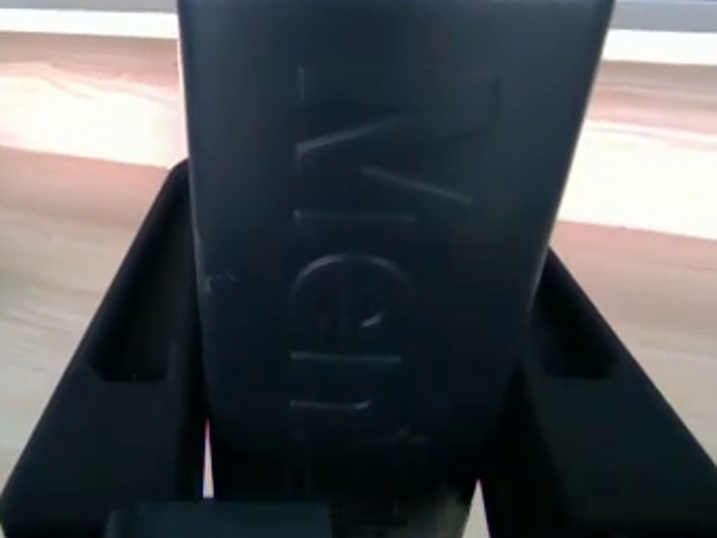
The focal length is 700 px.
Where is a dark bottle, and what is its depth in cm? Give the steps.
Location: (381, 142)
Opposite edges: (191, 183), (563, 183)
Apparent size = 563 − 191 = 372 px
Real size ≈ 3.5 cm
Distance = focal length × real size / apparent size = 700 × 3.5 / 372 = 6.6 cm
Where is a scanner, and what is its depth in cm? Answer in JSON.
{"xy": [350, 327], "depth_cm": 7.4}
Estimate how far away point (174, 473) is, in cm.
6.7
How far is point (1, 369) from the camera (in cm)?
41.4
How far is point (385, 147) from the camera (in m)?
0.063
